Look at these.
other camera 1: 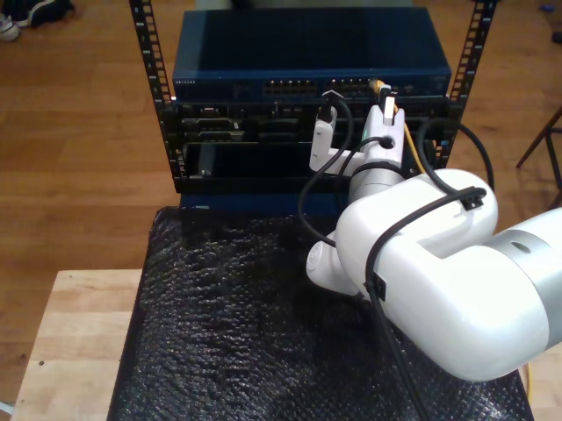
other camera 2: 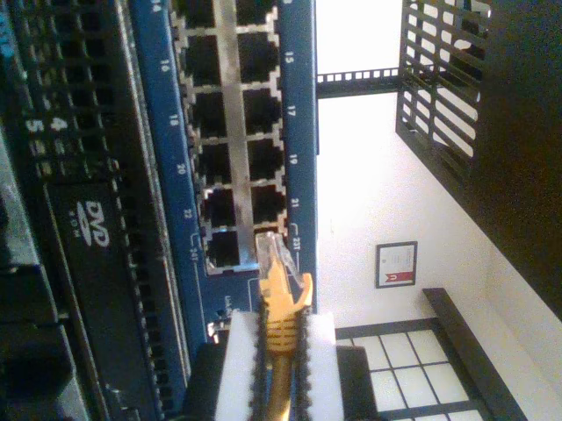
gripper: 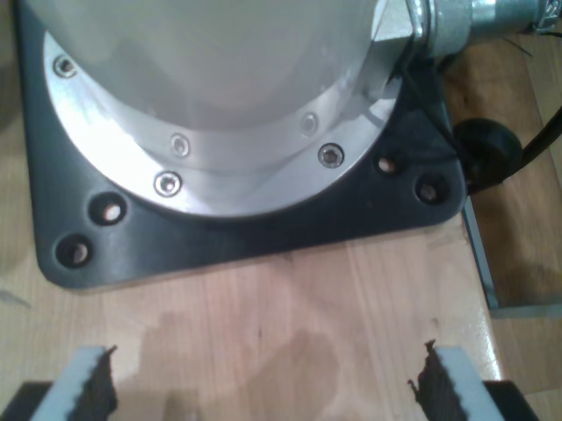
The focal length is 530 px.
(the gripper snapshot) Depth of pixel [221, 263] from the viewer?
7.1 inches
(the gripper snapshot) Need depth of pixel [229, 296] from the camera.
7.1 inches
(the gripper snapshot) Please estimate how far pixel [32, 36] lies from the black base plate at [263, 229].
4.2 inches
